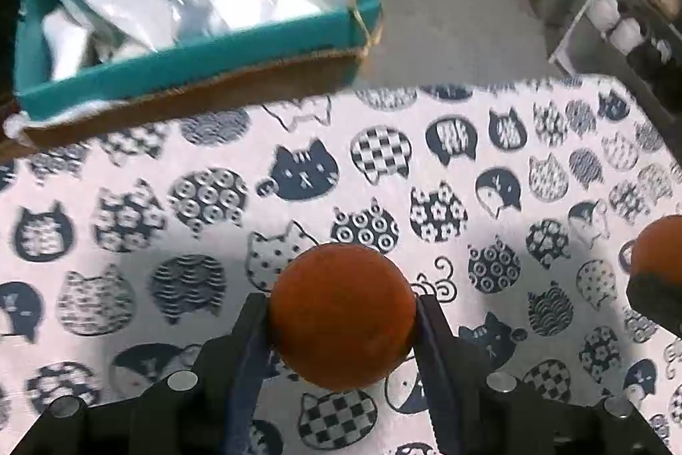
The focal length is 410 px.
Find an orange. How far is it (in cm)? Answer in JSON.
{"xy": [339, 306], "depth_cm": 10.1}
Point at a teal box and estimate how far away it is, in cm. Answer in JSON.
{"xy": [180, 66], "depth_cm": 31.0}
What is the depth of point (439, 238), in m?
0.24
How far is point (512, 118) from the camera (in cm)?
28.4
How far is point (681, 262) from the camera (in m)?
0.13
